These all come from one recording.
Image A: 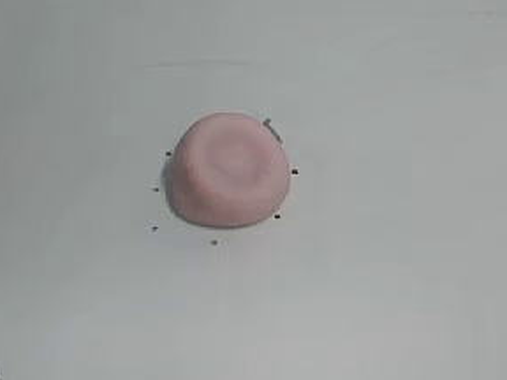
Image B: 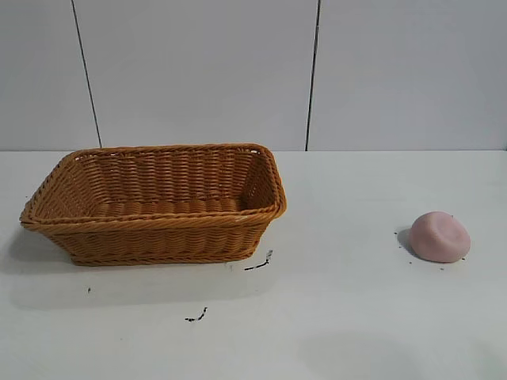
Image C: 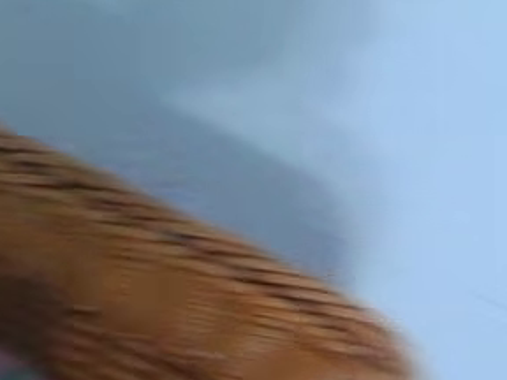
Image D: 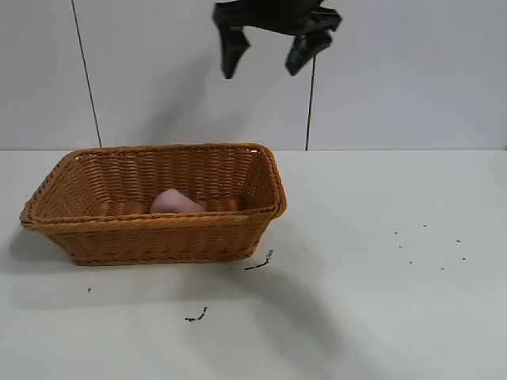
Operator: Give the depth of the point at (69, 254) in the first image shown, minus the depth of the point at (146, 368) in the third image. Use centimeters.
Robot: 14.7cm
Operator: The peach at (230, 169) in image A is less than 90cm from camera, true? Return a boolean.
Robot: true
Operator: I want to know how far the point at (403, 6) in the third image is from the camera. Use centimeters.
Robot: 34.2cm
